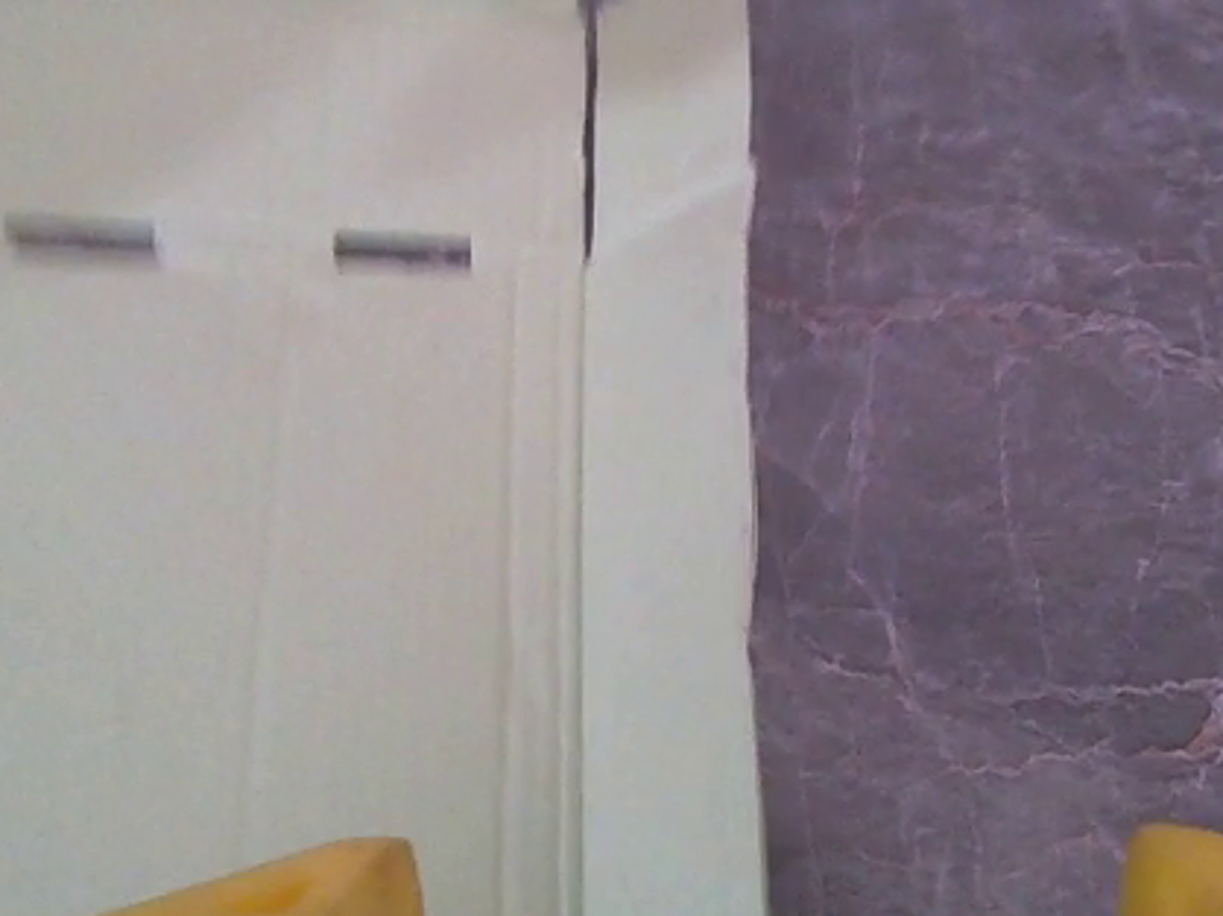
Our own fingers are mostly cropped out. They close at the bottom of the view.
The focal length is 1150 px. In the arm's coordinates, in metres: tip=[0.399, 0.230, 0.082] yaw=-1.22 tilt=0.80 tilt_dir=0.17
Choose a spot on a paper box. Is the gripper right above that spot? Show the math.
Paper box: pixel (279, 504)
Going straight down, the gripper lands at: (677, 868)
Gap right in the image: about -0.057 m
Gap up in the image: about 0.048 m
Image right, in the arm's axes = (cos(yaw), sin(yaw)) = (cos(-1.22), sin(-1.22)) = (0.344, -0.939)
Image up, in the arm's axes = (-sin(yaw), cos(yaw)) = (0.939, 0.344)
Move = gap right * image right + gap up * image up = -0.057 * (0.344, -0.939) + 0.048 * (0.939, 0.344) = (0.025, 0.070) m
Target = tip + move = (0.399, 0.230) + (0.025, 0.070) = (0.424, 0.300) m
Distance to move = sqrt(0.025^2 + 0.070^2) = 0.074 m
Lined up (within 0.02 m)? 0.074 >= 0.02, so no
